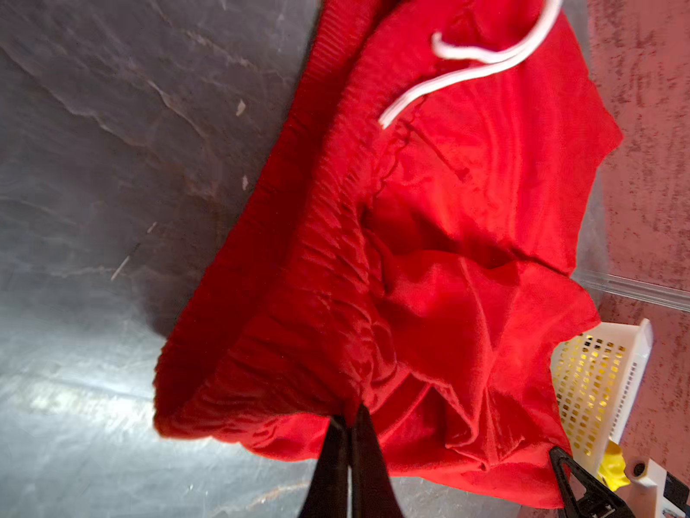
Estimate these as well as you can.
Q: Which is at less depth: point (339, 490) or point (645, 120)?
A: Point (339, 490)
Q: I'd like the distance from the camera to point (465, 422). In centimetres, please.
A: 19.9 centimeters
Q: is point (298, 479) behind point (335, 145) depth-wise
A: Yep
